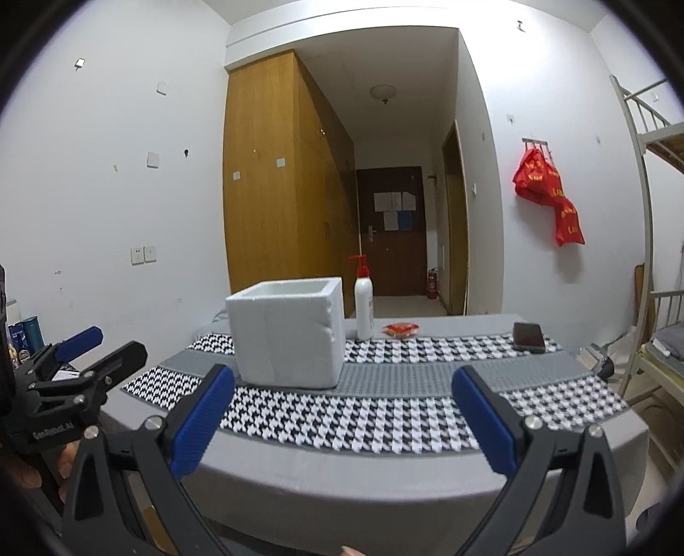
direct distance the white foam box at <289, 336>–the houndstooth cloth at <385, 419>:
0.194 meters
direct distance the dark phone at <529, 337>–point <244, 192>:
1.826 meters
direct distance point <228, 454>–the small red soft packet at <401, 328>:
0.469 meters
direct distance point <300, 370>–point <500, 325>:
0.535 meters
direct distance point <484, 467>–point <511, 206>:
1.485 meters
depth to the houndstooth cloth at <385, 419>:
0.330 meters
farther from lens, the white foam box at <289, 336> or the small red soft packet at <401, 328>:
The small red soft packet
